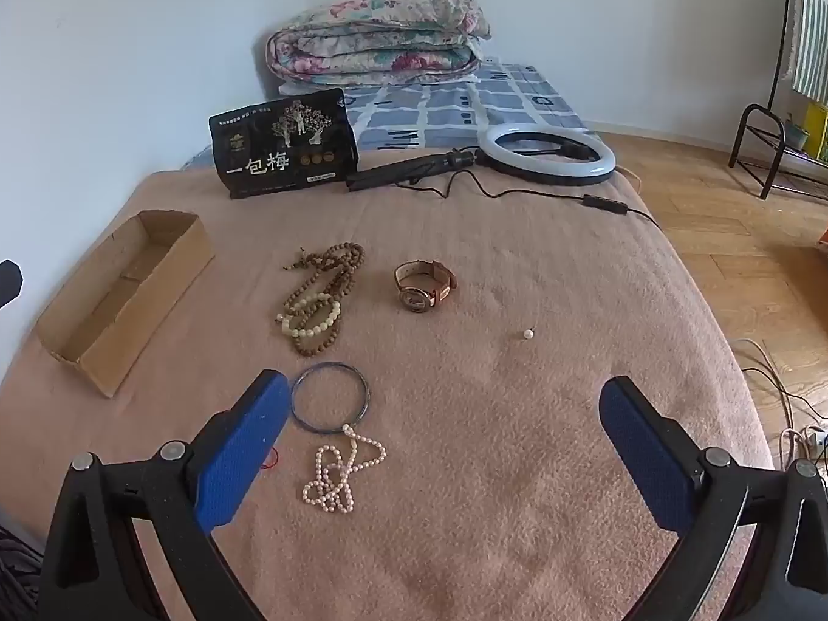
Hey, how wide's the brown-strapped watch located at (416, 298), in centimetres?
5.9 centimetres.
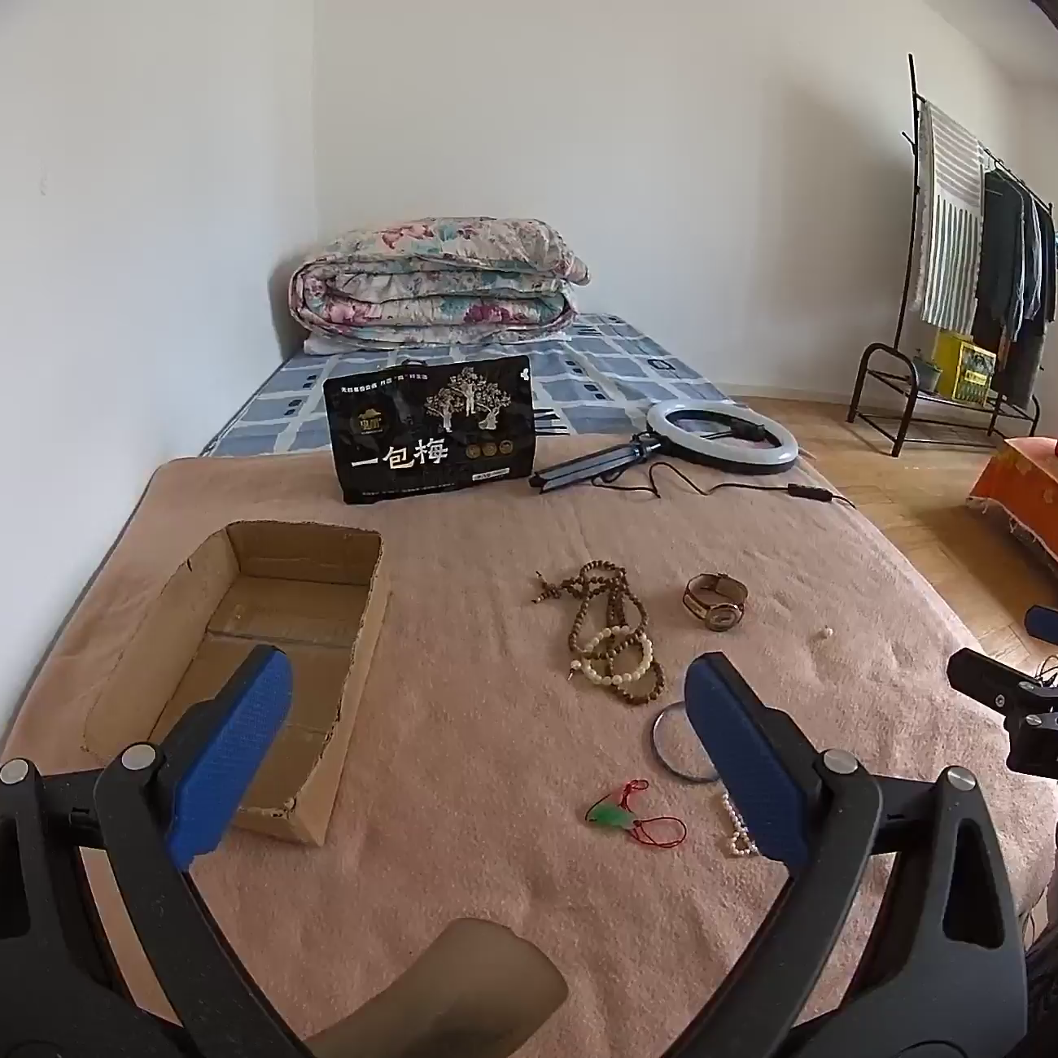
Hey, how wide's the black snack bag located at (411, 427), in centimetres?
14.9 centimetres.
